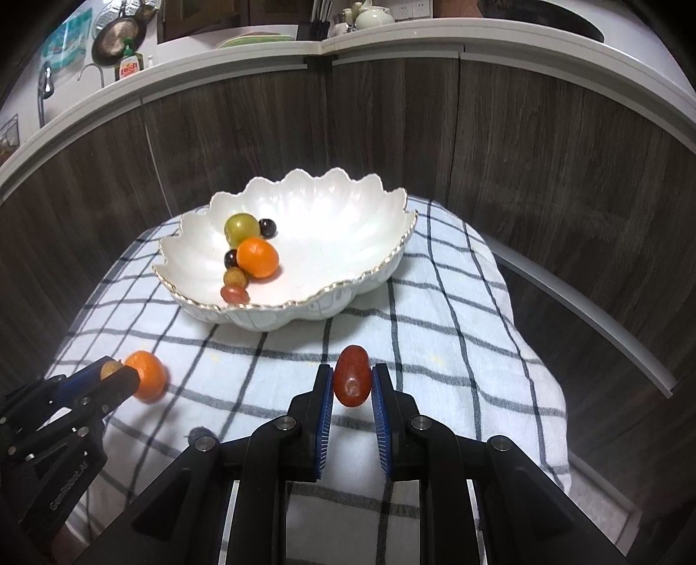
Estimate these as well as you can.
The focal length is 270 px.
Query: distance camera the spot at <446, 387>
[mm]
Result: About 184 mm
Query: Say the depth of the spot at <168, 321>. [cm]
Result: About 24.9 cm
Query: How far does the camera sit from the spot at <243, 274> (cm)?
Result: About 26.3 cm
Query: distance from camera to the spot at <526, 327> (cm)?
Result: About 43.4 cm
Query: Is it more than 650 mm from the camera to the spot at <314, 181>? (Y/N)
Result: N
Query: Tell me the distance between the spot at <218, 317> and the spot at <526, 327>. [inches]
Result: About 19.8 in
